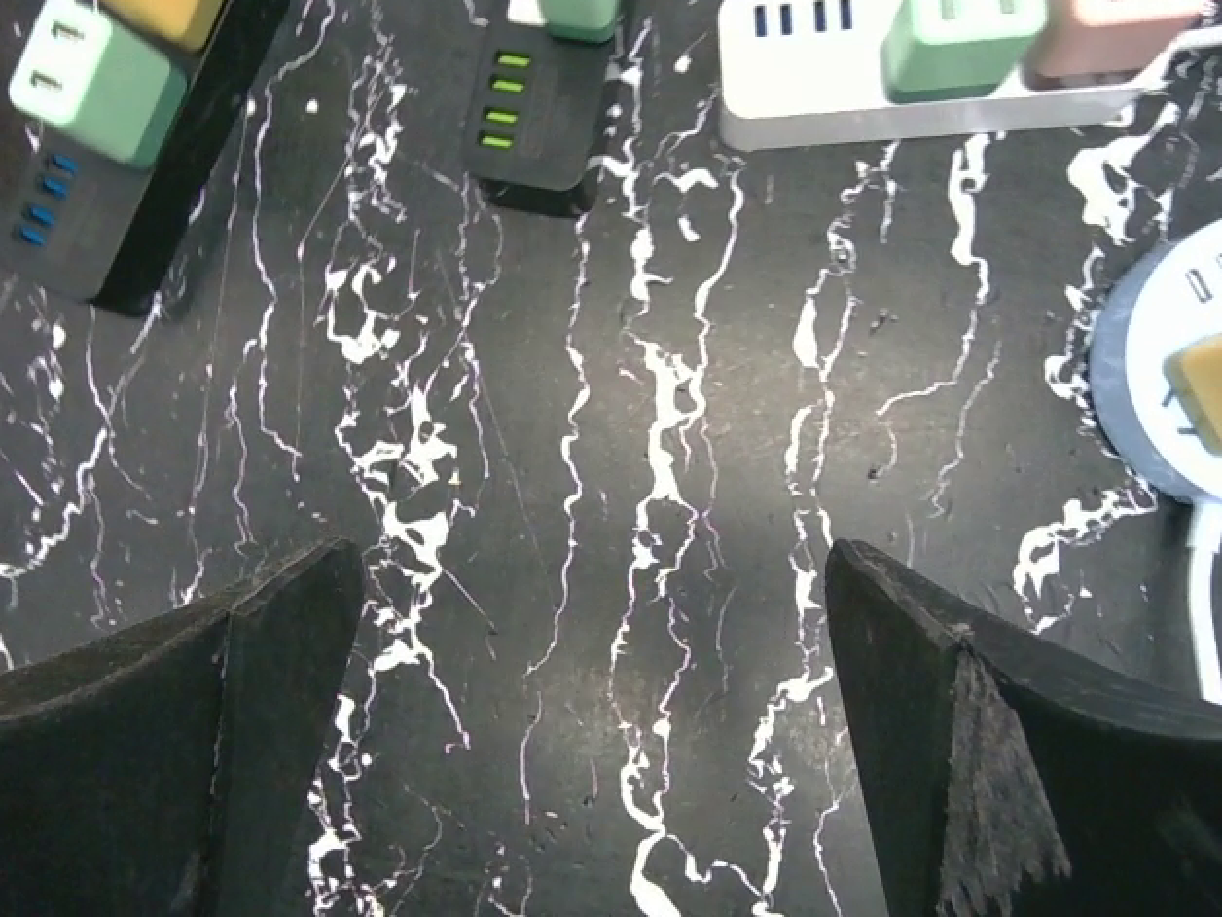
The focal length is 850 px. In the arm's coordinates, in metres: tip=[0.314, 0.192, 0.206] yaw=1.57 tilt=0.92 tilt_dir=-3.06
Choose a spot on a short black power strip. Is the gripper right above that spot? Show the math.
Short black power strip: pixel (541, 98)
Spot straight below the gripper: (655, 524)
Error right in the image: about -0.040 m
Error up in the image: about 0.160 m
Image right, in the arm's axes = (cos(yaw), sin(yaw)) = (cos(1.57), sin(1.57)) = (0.001, 1.000)
Image up, in the arm's axes = (-sin(yaw), cos(yaw)) = (-1.000, 0.001)
Move = error right * image right + error up * image up = -0.040 * (0.001, 1.000) + 0.160 * (-1.000, 0.001) = (-0.160, -0.040) m
New position = tip + move = (0.314, 0.192) + (-0.160, -0.040) = (0.154, 0.152) m
Length of the move = sqrt((-0.160)^2 + (-0.040)^2) = 0.165 m
Lined up (within 0.02 m)? 0.165 >= 0.02, so no
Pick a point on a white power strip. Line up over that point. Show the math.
White power strip: pixel (804, 98)
Spot straight below the gripper: (655, 524)
Error right in the image: about 0.058 m
Error up in the image: about 0.156 m
Image right, in the arm's axes = (cos(yaw), sin(yaw)) = (cos(1.57), sin(1.57)) = (0.001, 1.000)
Image up, in the arm's axes = (-sin(yaw), cos(yaw)) = (-1.000, 0.001)
Move = error right * image right + error up * image up = 0.058 * (0.001, 1.000) + 0.156 * (-1.000, 0.001) = (-0.156, 0.058) m
New position = tip + move = (0.314, 0.192) + (-0.156, 0.058) = (0.158, 0.250) m
Length of the move = sqrt((-0.156)^2 + 0.058^2) = 0.166 m
Lined up to begin with (within 0.02 m)? 0.166 >= 0.02, so no
